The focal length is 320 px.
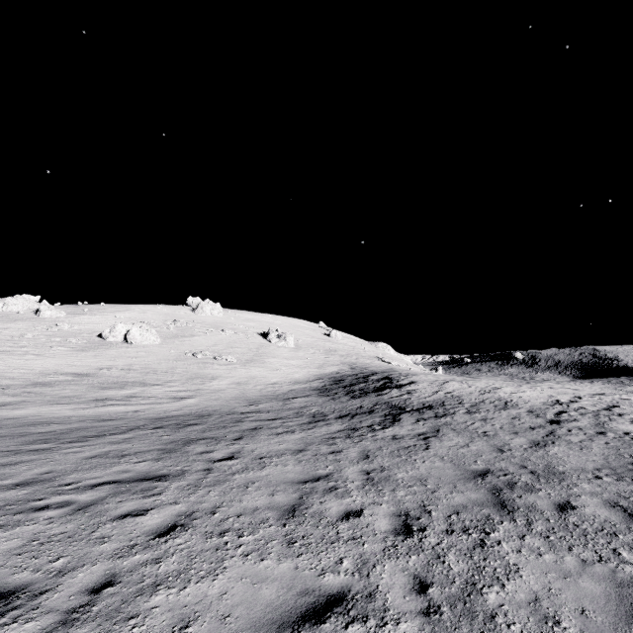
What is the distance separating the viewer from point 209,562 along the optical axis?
4578 mm

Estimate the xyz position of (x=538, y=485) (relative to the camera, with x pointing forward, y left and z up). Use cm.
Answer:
(715, -502, -381)

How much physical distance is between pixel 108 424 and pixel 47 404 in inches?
348

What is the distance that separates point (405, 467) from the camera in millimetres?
8562

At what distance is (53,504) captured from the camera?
6.29m

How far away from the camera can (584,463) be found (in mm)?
8398

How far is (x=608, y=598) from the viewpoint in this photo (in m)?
3.85

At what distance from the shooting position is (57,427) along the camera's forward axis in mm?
13562

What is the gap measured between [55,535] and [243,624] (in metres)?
3.87

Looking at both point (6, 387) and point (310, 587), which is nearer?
point (310, 587)

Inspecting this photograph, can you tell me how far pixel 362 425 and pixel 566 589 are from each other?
9.92 metres

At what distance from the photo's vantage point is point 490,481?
746cm

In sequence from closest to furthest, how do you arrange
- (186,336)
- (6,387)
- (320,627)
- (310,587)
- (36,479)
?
(320,627)
(310,587)
(36,479)
(6,387)
(186,336)

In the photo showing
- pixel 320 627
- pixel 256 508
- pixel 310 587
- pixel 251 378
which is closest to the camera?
pixel 320 627

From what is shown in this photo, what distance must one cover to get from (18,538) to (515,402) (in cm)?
1989

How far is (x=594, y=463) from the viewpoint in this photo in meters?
8.36

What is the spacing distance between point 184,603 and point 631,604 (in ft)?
17.4

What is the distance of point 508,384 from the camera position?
85.9ft

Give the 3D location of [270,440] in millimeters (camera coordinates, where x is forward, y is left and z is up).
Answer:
(11539, 1677, -4525)

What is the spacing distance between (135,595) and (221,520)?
1932 millimetres

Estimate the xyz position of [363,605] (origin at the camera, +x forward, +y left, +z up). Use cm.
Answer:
(381, -57, -348)

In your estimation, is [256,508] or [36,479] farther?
[36,479]

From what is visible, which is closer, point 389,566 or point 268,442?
point 389,566
